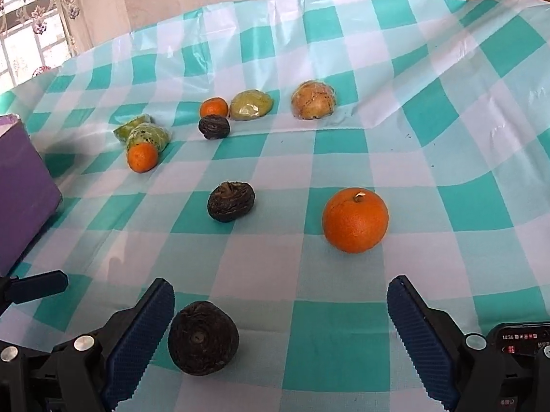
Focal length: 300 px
Operator: In OpenGL-style texture coordinates with v = 0 at the bottom of the image, which has the smaller v, the large smooth orange at pixel x=355, y=220 or the dark brown wrinkled round fruit at pixel x=203, y=344?
Robot: the dark brown wrinkled round fruit
Operator: Suppose the large smooth orange at pixel x=355, y=220 is pushed on its left side, camera view. Does it slide toward the dark brown wrinkled round fruit at pixel x=203, y=344?
Robot: no
Operator: Suppose the large smooth orange at pixel x=355, y=220 gets packed so it sits right over the dark brown wrinkled round fruit at pixel x=203, y=344. In the photo, does the large smooth orange at pixel x=355, y=220 move right or left?
Robot: left
